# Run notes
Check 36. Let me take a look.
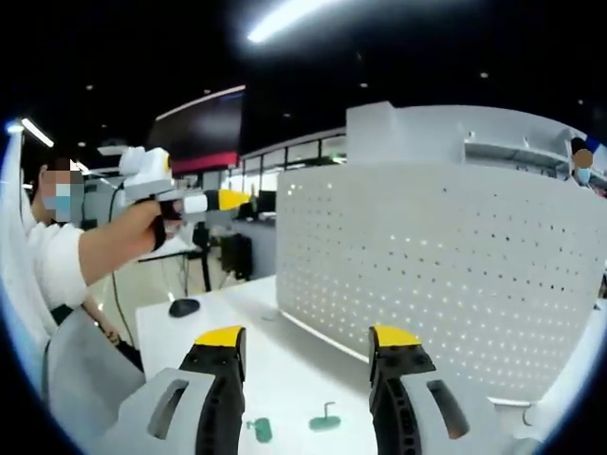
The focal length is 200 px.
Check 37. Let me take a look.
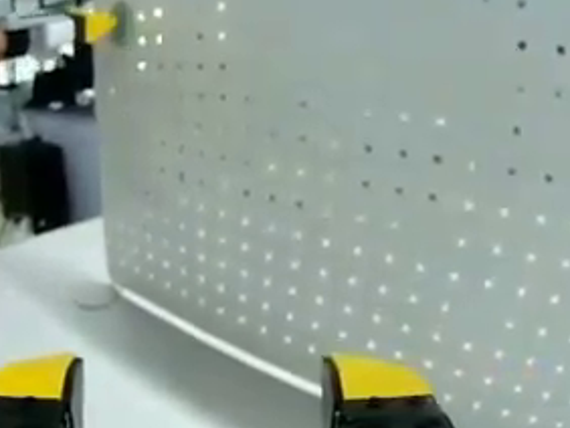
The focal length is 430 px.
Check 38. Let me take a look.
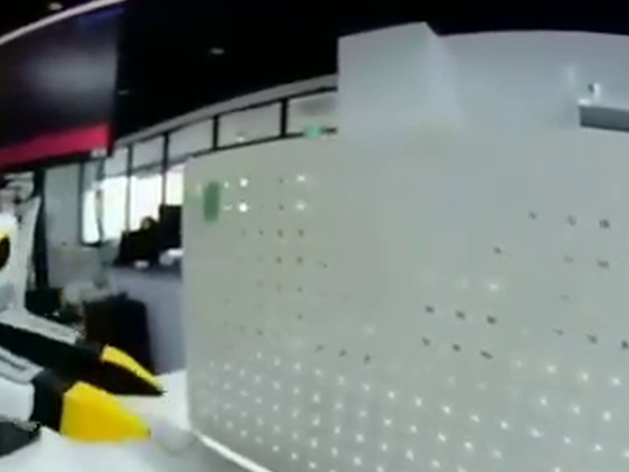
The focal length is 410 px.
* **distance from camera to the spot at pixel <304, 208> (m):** 0.38
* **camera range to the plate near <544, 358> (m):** 0.25
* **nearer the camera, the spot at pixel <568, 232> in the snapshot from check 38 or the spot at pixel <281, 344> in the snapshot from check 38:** spot at pixel <568, 232> in the snapshot from check 38
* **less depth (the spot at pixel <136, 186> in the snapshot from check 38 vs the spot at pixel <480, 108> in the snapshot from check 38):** spot at pixel <480, 108> in the snapshot from check 38
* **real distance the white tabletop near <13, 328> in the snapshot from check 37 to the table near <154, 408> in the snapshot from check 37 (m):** 0.21
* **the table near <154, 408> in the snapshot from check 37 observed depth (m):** 0.34
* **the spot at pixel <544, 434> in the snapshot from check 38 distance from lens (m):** 0.24
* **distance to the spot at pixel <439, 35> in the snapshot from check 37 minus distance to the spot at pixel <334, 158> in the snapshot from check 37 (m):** -0.06
